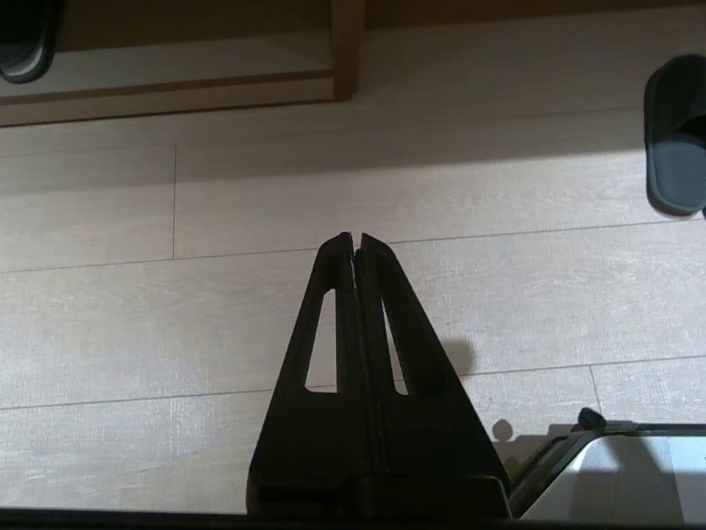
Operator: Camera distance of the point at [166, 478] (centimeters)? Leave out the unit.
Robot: 59.5
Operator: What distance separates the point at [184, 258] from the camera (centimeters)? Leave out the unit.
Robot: 68.6
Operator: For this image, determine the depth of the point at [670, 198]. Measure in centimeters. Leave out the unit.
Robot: 74.0
